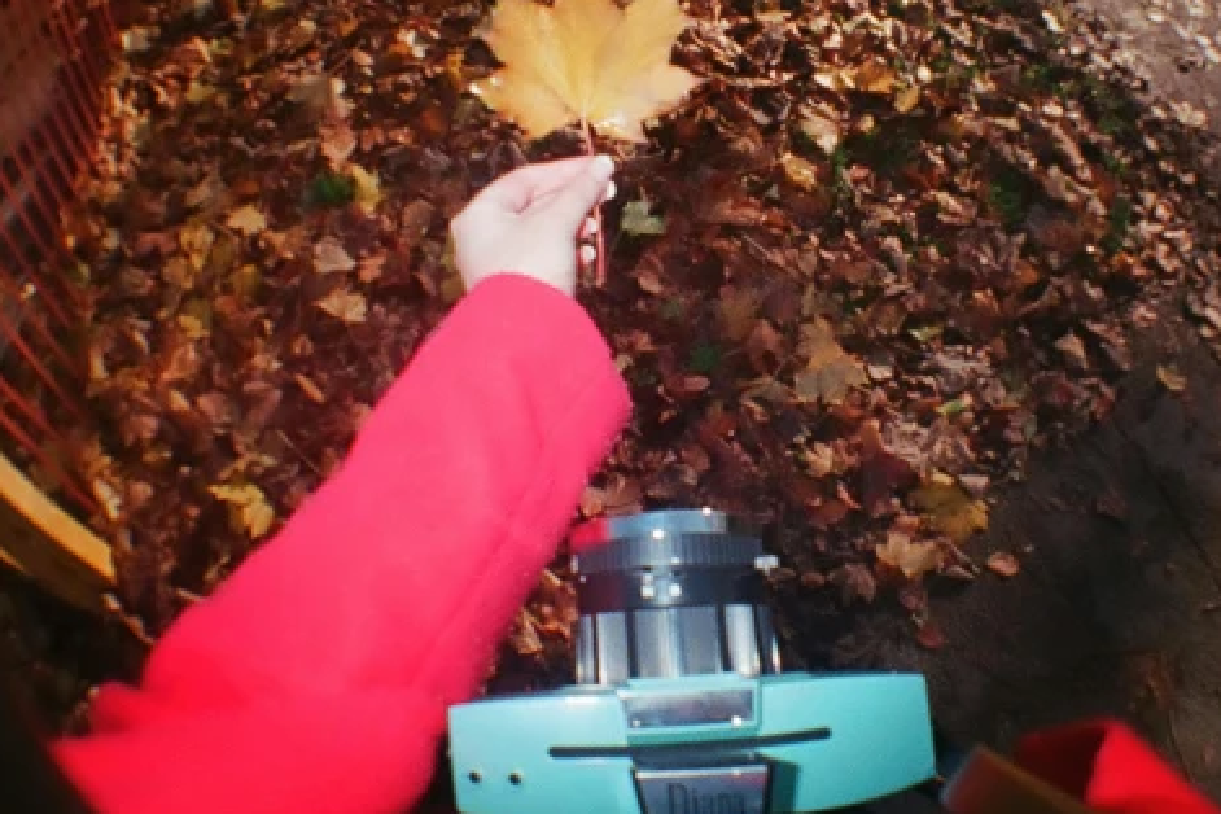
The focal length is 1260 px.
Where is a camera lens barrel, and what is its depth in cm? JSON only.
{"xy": [672, 597], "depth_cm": 39.3}
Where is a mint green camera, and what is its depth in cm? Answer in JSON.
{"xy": [688, 711], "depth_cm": 35.9}
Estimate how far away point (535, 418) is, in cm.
39.9
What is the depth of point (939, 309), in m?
0.43
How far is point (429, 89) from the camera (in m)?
0.41
